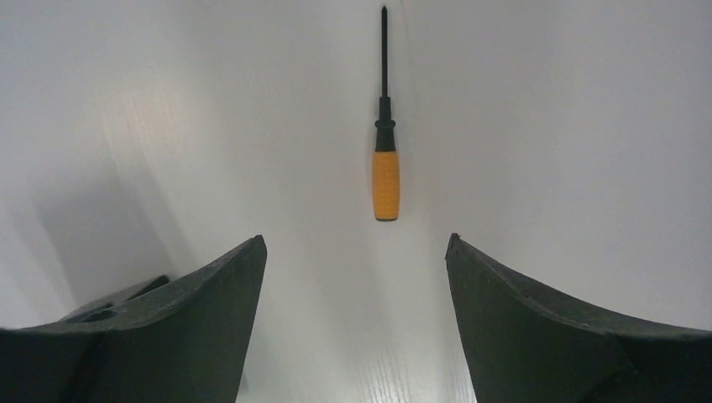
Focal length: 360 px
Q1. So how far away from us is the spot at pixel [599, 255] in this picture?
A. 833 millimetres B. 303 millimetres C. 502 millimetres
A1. B

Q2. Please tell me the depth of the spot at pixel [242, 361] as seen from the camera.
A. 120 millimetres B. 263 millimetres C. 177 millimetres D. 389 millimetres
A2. A

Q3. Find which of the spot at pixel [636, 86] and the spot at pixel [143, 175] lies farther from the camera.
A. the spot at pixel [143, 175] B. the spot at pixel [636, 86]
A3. A

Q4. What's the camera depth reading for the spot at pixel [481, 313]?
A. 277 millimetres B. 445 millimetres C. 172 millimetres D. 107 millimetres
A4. D

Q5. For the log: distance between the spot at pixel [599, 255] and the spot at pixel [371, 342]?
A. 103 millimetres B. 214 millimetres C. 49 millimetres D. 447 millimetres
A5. B

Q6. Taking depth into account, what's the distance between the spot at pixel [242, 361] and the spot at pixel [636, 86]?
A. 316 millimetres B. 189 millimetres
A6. A

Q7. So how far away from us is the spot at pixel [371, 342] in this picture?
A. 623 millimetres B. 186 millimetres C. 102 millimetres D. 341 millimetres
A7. D

